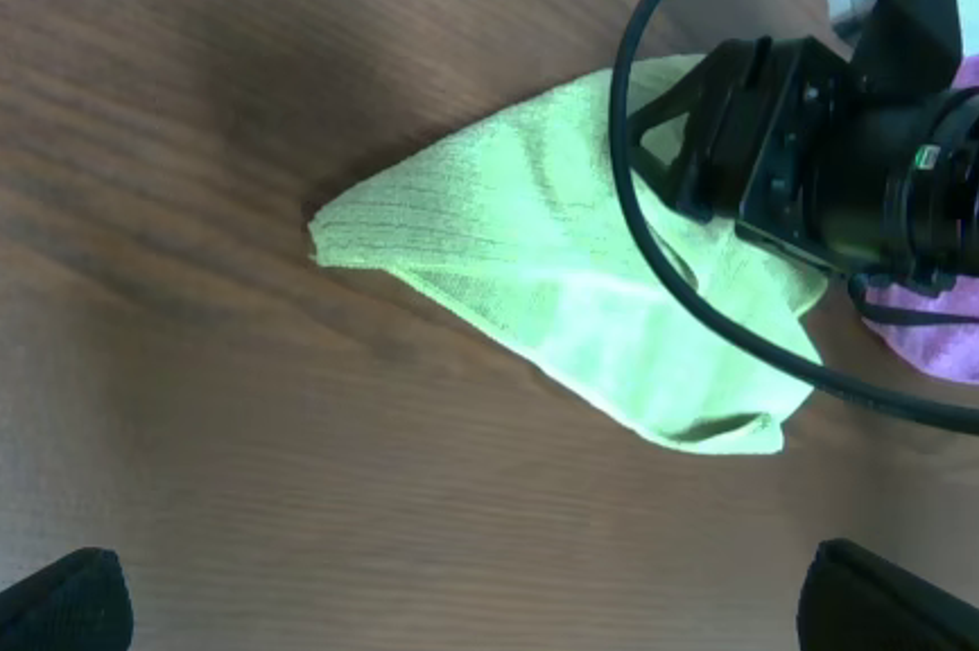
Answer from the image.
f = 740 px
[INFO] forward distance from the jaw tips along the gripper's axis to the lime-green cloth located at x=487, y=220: 22.1 centimeters.
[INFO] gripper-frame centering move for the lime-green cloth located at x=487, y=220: 1.5 centimeters right; 2.5 centimeters down.
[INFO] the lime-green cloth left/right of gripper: Right.
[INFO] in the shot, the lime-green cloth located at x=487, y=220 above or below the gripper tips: Above.
